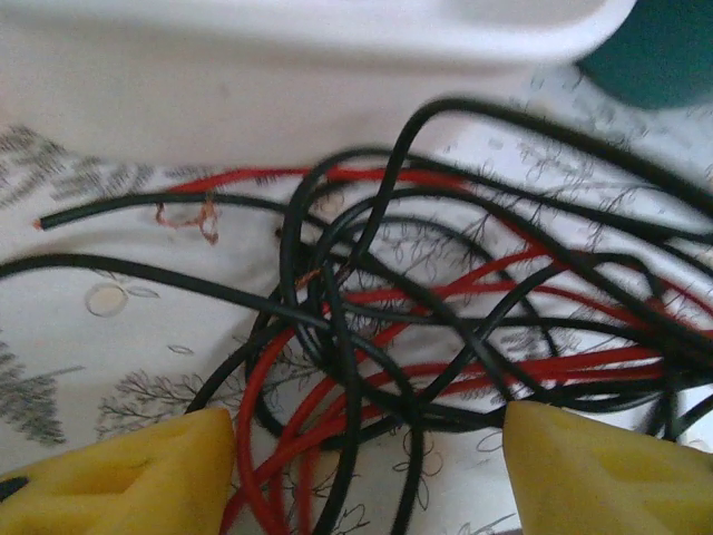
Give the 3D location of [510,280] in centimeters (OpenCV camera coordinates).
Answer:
(4.7, 0.4, 13.6)

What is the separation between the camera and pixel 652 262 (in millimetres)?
161

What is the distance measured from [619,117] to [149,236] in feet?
0.612

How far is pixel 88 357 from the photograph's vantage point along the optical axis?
10.0 centimetres

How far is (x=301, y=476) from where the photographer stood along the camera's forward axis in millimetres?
104

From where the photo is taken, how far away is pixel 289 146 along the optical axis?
0.373ft

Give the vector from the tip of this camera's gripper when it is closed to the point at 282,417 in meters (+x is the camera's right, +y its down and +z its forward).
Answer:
(-0.021, 0.003, 0.014)

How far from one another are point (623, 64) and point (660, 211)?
0.193ft

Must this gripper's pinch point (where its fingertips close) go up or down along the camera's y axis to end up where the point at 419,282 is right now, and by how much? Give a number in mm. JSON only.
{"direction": "up", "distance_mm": 30}

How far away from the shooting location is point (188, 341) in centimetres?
10.7

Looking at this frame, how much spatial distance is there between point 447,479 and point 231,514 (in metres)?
0.056

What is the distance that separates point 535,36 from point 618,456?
7.5 cm

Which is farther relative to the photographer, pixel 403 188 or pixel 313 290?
pixel 403 188

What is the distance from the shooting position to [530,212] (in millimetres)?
151

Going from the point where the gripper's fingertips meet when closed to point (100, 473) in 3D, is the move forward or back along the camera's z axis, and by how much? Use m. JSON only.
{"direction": "back", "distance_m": 0.023}

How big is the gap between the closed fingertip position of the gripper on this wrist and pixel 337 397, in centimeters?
1.9

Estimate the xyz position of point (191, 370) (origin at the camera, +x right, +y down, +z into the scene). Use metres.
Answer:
(-0.041, 0.025, 0.105)

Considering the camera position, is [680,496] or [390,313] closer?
[680,496]

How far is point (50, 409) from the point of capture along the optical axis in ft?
0.311

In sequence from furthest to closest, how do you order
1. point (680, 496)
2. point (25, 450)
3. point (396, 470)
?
point (396, 470), point (25, 450), point (680, 496)

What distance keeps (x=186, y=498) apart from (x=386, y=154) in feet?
0.319

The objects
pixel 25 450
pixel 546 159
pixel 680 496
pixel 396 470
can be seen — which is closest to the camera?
pixel 680 496

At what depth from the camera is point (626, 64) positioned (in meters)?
0.163

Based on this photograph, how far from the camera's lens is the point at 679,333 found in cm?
9.9

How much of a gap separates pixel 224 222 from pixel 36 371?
0.180 ft

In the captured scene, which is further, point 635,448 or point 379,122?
point 379,122

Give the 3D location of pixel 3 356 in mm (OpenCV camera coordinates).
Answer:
(-79, 19, 95)
